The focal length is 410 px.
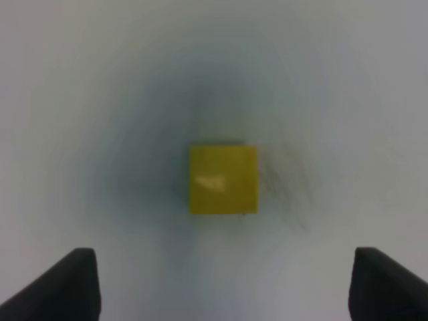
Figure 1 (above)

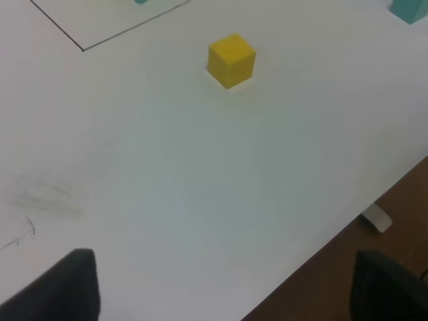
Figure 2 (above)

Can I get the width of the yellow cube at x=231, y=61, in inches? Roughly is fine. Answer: 2 inches
